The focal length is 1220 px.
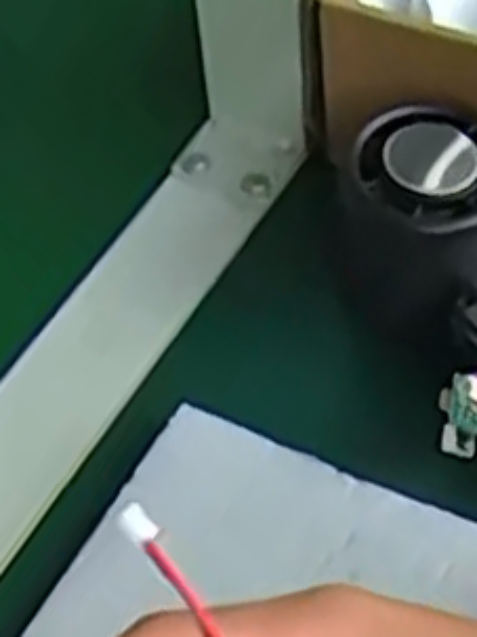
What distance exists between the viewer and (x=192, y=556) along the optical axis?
1.157 feet

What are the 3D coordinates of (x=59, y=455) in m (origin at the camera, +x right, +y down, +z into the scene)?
(-0.055, 0.042, 0.381)

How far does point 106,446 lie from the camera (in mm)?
379

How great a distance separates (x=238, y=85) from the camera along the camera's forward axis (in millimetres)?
454

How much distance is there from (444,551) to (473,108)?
147mm

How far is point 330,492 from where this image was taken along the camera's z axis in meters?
0.360

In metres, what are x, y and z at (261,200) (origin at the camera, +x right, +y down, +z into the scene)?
(0.009, -0.042, 0.450)

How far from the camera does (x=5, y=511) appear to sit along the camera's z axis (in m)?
0.373

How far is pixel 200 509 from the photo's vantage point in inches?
14.15

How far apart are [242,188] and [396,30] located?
0.289 ft

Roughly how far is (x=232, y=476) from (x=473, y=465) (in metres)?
0.073

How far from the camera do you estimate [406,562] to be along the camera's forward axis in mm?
346

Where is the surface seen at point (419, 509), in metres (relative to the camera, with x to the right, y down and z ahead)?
(0.053, 0.056, 0.351)

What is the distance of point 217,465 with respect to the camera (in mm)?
367

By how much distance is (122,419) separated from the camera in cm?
38.3
